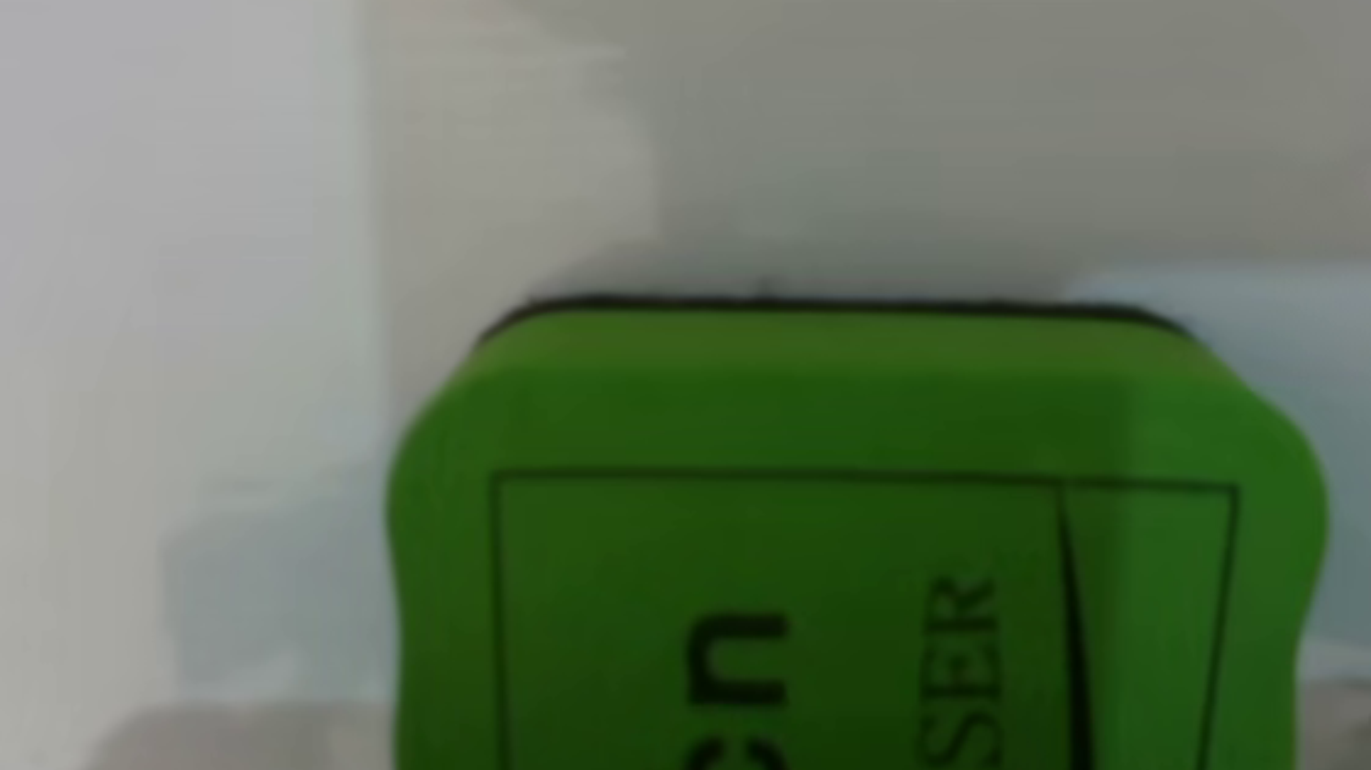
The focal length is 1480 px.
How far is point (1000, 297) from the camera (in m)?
0.115
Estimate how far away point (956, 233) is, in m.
0.115
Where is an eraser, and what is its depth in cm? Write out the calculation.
Location: (859, 729)
Opposite edges: (399, 694), (1294, 694)
Span in the image = 1294 - 399 = 895 px
True span ~ 5.6 cm
Depth = focal length * true span / span in the image = 1480 * 5.6 / 895 = 9.3 cm
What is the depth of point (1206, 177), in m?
0.114
